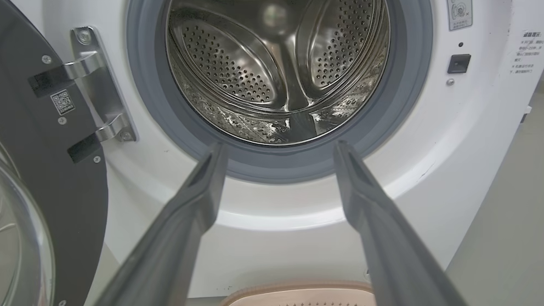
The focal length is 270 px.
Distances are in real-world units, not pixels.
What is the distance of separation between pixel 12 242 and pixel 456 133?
48.9cm

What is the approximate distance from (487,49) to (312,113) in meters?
0.485

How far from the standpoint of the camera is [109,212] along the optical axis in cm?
40.9

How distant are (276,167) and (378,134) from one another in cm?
14.8

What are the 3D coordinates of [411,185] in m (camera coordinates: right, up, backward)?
(0.199, -0.046, -0.378)

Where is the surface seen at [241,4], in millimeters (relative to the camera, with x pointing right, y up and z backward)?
(-72, 350, -614)

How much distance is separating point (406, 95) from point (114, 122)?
350 mm

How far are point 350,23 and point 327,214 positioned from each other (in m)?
0.480

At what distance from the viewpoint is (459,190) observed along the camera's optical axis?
0.384 metres

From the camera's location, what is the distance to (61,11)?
0.859ft

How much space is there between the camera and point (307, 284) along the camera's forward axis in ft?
1.460

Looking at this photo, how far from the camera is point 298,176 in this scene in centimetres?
39.5

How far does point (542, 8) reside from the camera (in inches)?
9.27

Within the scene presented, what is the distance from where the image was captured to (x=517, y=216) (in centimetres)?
66.2

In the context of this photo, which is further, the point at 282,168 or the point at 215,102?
the point at 215,102

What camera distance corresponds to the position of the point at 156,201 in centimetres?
39.8

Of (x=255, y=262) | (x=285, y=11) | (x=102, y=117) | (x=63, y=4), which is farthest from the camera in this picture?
(x=285, y=11)

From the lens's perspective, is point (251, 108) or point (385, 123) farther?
point (251, 108)

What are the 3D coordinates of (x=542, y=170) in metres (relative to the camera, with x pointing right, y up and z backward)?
(0.848, -0.058, -0.777)

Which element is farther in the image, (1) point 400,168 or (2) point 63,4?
(1) point 400,168

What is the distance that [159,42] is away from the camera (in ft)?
0.981

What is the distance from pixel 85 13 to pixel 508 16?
1.417 feet

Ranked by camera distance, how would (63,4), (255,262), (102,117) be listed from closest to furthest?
1. (63,4)
2. (102,117)
3. (255,262)
